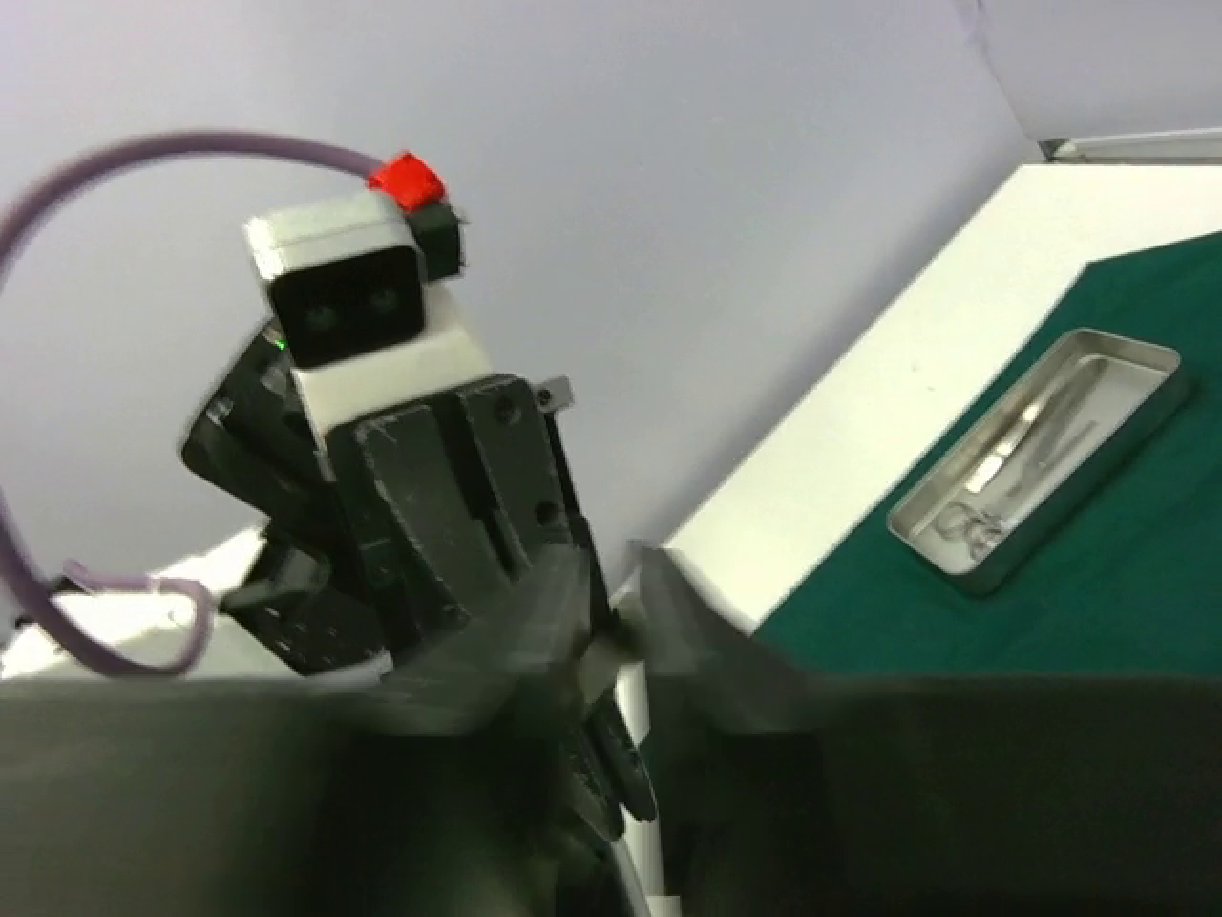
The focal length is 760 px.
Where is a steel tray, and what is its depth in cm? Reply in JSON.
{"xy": [1041, 449], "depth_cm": 52.6}
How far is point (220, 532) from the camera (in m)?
0.718
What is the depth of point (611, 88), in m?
0.663
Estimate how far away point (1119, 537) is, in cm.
44.8
